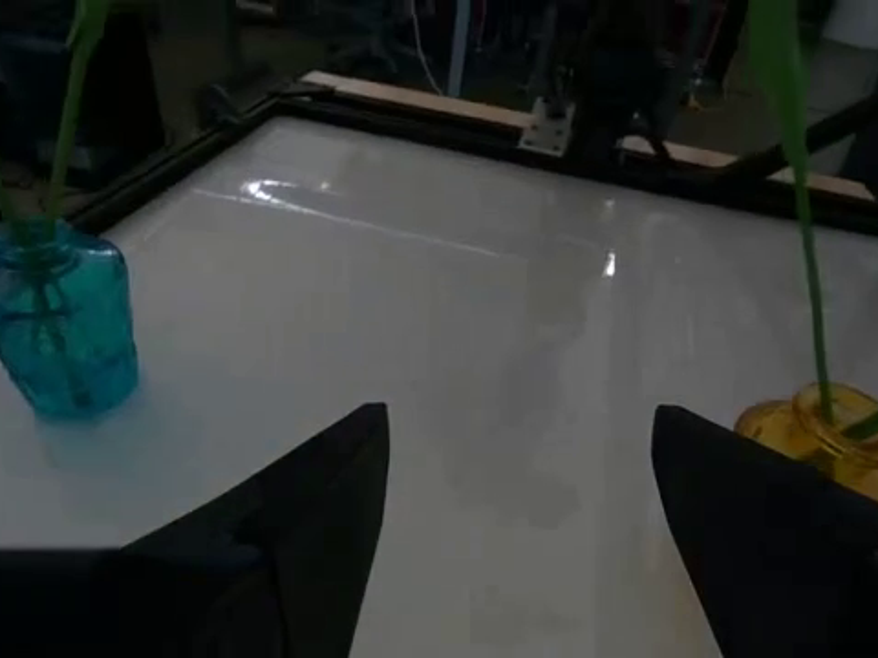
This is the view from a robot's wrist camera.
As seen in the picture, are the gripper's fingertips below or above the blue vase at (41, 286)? below
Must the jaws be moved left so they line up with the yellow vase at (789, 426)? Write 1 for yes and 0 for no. 0
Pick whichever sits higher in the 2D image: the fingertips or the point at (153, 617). the fingertips
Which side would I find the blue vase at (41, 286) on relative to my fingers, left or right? left
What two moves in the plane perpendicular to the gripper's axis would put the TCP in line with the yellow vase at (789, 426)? 12.8cm right, 7.1cm down
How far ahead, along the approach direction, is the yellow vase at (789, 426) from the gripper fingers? 13.5cm
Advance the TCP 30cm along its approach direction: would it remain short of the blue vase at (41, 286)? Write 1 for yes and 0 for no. 0
